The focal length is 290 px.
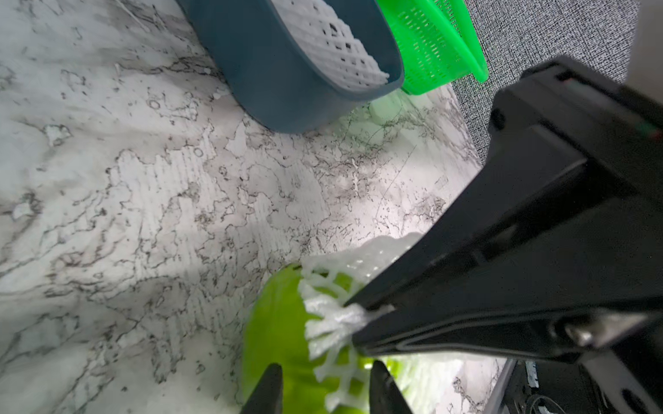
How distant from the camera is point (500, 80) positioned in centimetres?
65.8

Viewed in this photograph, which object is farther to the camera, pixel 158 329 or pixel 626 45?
pixel 626 45

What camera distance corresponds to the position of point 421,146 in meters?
0.406

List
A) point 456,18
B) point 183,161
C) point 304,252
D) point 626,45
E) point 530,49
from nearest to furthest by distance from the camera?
1. point 183,161
2. point 304,252
3. point 456,18
4. point 626,45
5. point 530,49

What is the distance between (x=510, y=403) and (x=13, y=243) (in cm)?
43.8

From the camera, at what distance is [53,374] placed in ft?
0.298

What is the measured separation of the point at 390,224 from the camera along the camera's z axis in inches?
10.95

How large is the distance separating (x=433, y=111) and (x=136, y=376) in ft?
1.687

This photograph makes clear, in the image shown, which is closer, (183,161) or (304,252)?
(183,161)

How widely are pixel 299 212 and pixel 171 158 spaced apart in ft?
0.276

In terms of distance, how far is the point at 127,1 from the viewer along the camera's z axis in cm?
15.4

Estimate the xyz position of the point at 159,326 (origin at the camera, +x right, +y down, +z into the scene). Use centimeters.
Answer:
(-7.2, 4.7, 11.7)

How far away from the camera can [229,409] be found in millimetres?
126

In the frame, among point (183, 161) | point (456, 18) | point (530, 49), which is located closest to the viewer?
point (183, 161)

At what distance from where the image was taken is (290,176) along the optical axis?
0.664 ft

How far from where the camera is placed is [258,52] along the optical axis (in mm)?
154

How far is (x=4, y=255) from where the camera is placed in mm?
91

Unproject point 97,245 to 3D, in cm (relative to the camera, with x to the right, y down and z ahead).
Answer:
(-9.3, 1.4, 11.0)

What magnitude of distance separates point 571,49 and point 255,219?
0.718m

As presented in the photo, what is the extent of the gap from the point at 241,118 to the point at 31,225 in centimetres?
11.7

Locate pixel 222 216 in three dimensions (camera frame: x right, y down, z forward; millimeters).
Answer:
(-59, 5, 154)

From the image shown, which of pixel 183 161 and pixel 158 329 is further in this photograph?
pixel 183 161

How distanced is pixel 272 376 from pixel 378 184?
0.223m
